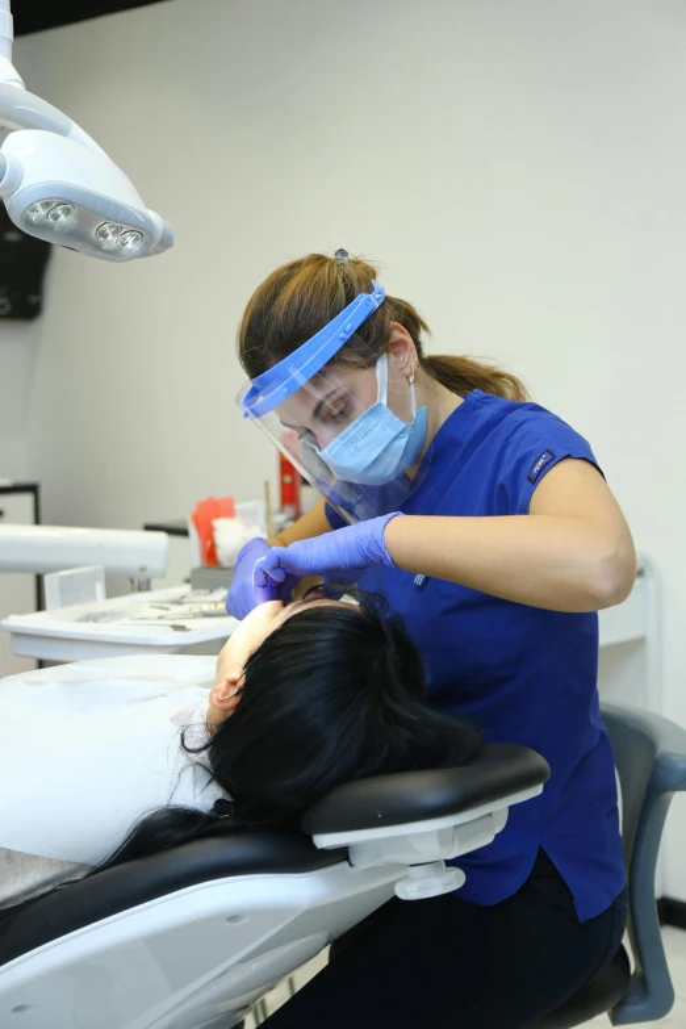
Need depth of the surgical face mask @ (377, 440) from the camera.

180.0 centimeters

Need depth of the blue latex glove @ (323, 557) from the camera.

170.9 centimeters

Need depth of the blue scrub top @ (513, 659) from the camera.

171.4 centimeters

